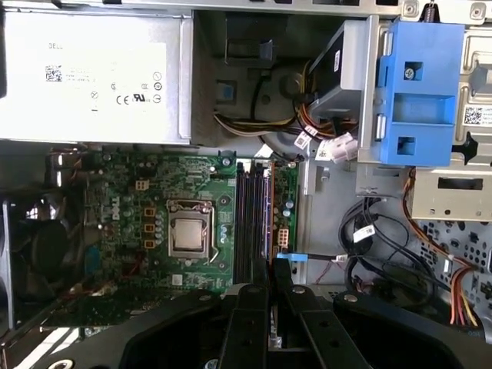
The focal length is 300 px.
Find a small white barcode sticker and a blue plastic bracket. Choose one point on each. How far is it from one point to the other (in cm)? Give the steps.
Small white barcode sticker: pixel (474, 114), depth ≈ 18.6 cm
Blue plastic bracket: pixel (418, 84), depth ≈ 17.6 cm
Difference in the image plane ≈ 4.4 cm
Depth difference = 18.6 − 17.6 = 1.0 cm
Total distance = √(difference in the image plane² + depth difference²) = √(4.4² + 1.0²) = 4.5 cm
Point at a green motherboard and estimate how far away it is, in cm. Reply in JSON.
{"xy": [115, 192], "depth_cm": 34.0}
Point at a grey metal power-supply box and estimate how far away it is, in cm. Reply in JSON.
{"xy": [92, 76], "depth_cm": 18.7}
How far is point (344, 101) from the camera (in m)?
0.23
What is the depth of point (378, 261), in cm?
35.5
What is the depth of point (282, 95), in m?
0.34
